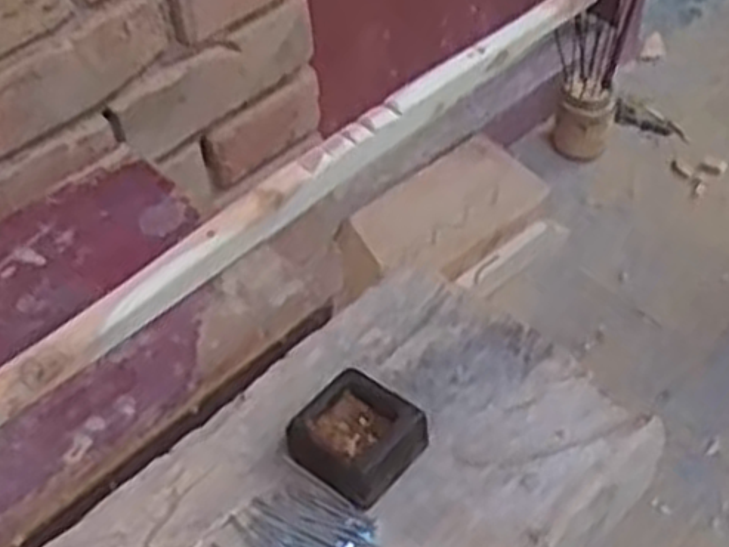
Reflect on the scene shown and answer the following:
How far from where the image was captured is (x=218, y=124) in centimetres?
85.4

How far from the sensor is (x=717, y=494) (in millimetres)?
1034

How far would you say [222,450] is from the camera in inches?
20.35

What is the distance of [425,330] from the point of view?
55.4 centimetres

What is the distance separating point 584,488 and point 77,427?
0.24m

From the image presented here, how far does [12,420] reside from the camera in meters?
0.54

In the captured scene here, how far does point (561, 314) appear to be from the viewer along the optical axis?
3.950ft

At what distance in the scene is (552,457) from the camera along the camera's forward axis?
0.49 metres

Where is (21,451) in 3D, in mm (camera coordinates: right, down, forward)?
(-165, 87, 535)

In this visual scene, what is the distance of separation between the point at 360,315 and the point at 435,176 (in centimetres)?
69.3

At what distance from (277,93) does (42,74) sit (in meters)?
0.21

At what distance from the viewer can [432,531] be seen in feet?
1.54

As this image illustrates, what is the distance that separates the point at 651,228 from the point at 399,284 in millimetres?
800

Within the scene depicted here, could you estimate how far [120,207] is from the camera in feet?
2.13

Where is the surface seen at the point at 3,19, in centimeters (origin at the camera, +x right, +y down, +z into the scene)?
(-21.5, -15.0, 68.3)

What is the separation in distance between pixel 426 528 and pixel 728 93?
1167 mm

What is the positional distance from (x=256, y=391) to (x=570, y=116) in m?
0.90

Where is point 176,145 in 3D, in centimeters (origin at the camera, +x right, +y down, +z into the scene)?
(-13.8, -9.3, 83.2)
